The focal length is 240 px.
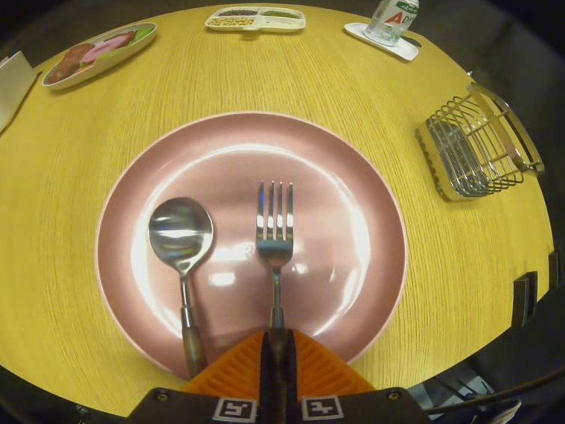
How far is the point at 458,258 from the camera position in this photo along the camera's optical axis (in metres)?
0.177

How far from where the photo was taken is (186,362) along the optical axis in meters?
0.102

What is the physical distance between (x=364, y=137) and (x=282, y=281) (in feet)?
0.531

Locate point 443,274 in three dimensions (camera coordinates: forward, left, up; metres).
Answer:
(0.170, -0.143, -0.059)

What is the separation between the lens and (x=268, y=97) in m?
0.205

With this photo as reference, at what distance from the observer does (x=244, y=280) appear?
0.142m

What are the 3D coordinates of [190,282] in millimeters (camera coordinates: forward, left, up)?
(136, 58, -49)

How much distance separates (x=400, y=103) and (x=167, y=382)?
0.392m

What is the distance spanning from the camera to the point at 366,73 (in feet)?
0.824

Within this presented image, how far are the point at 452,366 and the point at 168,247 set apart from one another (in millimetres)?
285

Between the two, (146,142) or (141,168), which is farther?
(146,142)

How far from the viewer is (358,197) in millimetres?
166

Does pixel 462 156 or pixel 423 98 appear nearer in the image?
pixel 462 156

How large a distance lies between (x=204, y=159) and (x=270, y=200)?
58 millimetres

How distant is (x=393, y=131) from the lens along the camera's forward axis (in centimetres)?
21.6

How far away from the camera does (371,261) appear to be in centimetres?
15.4

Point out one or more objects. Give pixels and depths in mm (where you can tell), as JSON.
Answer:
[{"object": "wire cutlery holder", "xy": [476, 151]}, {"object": "can", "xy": [392, 15]}, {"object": "round wooden table", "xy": [59, 185]}, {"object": "coaster", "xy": [406, 48]}, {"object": "round pink plate", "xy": [349, 185], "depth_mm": 167}, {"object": "steel spoon", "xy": [181, 238], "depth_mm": 134}]

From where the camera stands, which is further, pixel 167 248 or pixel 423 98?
pixel 423 98
